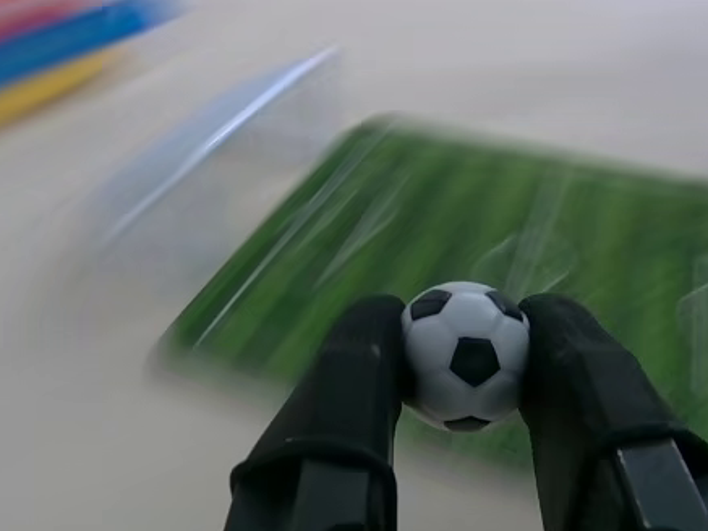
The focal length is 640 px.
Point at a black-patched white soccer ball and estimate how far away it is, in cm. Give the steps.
Location: (465, 355)
Edges: (461, 282), (475, 430)
Apparent span = √((475 - 461)² + (430 - 282)²) = 149 px
True span ≈ 2.1 cm
Distance from the camera = focal length × true span / apparent span = 640 × 2.1 / 149 = 9.0 cm
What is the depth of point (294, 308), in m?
0.258
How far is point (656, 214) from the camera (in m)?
0.300
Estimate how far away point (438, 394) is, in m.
0.087
